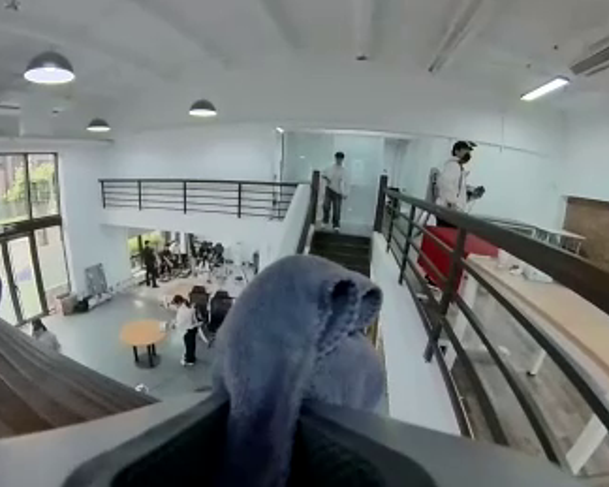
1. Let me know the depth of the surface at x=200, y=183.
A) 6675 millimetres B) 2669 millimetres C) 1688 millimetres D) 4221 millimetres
A)
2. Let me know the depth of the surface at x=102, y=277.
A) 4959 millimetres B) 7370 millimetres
B)
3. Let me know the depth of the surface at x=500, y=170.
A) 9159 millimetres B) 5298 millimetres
B)
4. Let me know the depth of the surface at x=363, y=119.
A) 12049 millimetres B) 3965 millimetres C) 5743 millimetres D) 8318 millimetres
C)
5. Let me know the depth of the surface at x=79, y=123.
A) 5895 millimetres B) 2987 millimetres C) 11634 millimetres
A)
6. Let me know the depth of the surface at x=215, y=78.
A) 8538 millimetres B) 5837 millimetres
B)
